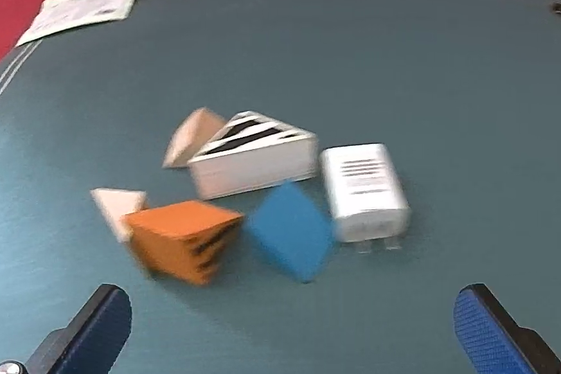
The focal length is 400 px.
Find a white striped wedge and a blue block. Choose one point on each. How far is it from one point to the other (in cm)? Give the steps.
White striped wedge: at (252, 155), depth: about 18.7 cm
Blue block: at (292, 232), depth: about 16.8 cm
Difference in the image plane: about 3.9 cm
Depth difference = 18.7 - 16.8 = 1.9 cm
Distance = sqrt(difference in the image plane^2 + depth difference^2) = sqrt(3.9^2 + 1.9^2) = 4.3 cm
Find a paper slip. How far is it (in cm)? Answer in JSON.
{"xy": [80, 13], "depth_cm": 38.2}
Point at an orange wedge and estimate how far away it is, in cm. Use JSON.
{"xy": [187, 240], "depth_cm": 14.7}
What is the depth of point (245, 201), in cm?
20.1
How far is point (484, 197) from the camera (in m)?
0.194
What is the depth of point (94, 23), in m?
0.371
